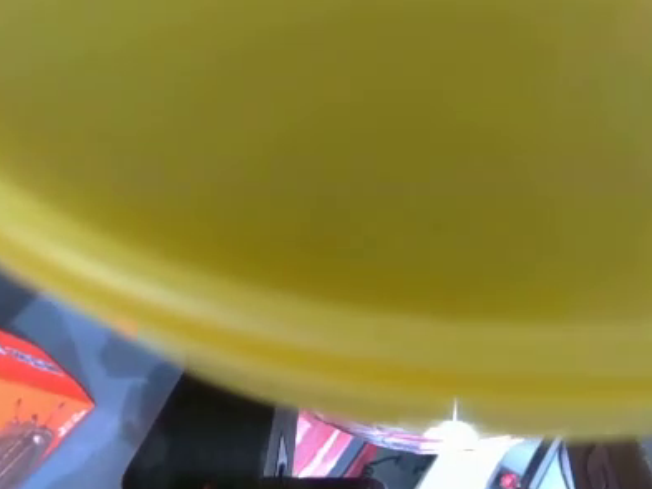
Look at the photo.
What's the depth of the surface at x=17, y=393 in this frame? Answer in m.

0.194

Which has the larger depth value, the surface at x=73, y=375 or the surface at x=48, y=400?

surface at x=73, y=375

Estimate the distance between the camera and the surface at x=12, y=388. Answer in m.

0.191

